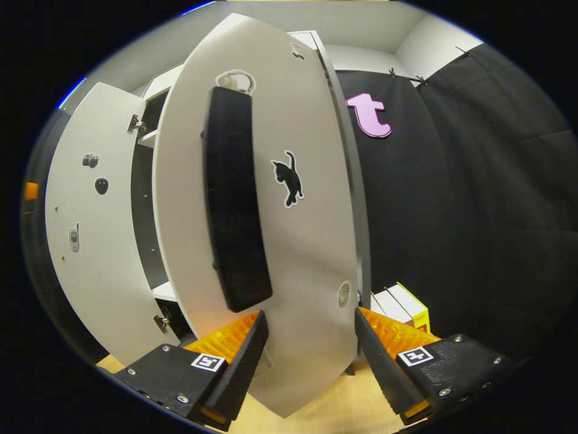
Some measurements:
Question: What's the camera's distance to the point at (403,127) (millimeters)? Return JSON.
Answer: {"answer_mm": 725}

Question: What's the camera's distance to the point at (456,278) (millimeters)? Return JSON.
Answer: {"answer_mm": 637}

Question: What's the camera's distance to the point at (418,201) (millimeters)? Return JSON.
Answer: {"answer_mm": 706}

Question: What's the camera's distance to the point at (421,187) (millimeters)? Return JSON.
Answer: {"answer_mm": 705}

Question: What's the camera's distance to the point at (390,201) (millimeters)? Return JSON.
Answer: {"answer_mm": 727}

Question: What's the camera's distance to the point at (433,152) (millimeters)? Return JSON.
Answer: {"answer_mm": 695}

